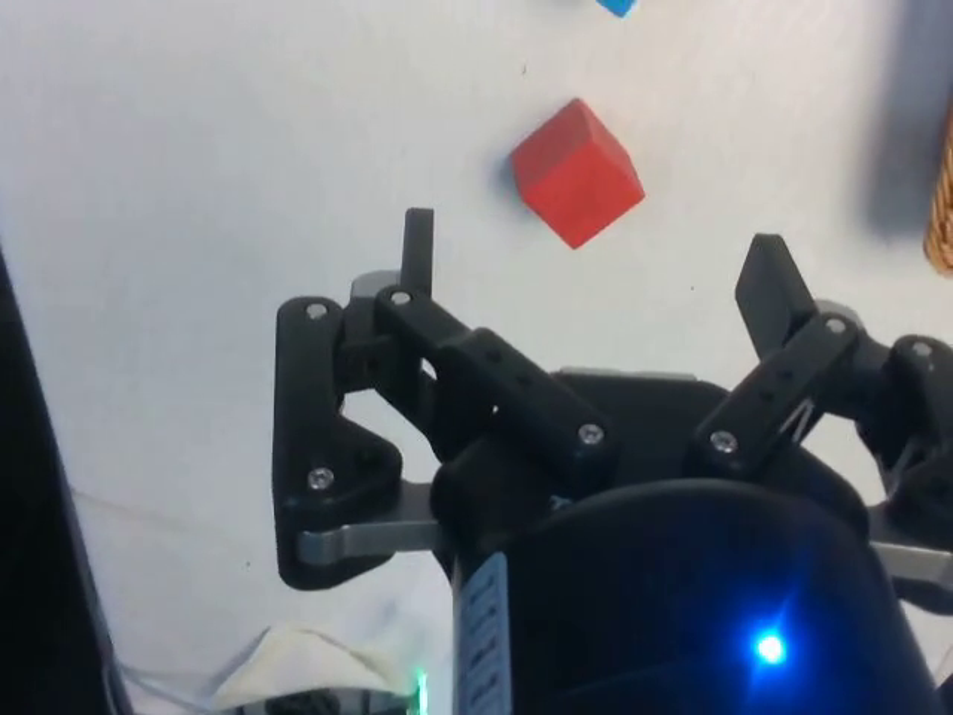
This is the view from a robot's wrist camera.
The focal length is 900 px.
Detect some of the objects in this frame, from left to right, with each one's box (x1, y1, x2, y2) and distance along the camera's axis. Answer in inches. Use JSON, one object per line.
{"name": "white cloth", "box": [0, 0, 953, 715], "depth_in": 20.3}
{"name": "red cube", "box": [511, 98, 645, 249], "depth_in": 18.7}

